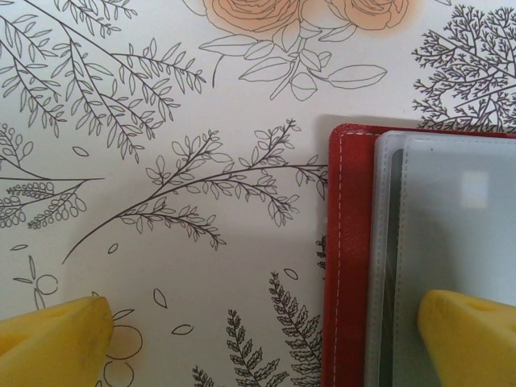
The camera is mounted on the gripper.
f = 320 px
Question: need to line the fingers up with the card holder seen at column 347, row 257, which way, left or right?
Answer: Going by the photo, right.

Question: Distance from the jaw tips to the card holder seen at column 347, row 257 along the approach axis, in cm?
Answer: About 0.8 centimeters along the axis.

